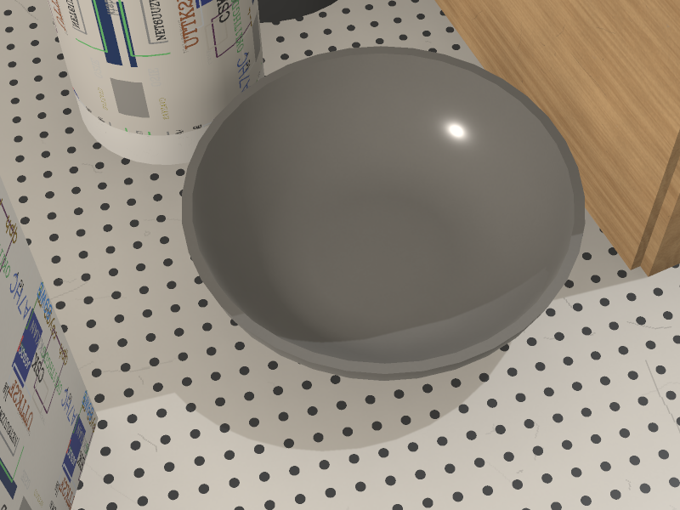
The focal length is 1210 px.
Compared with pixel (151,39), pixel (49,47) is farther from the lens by 7.7 centimetres.
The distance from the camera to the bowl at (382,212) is 37.5 centimetres.
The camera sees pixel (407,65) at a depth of 37.3 centimetres.
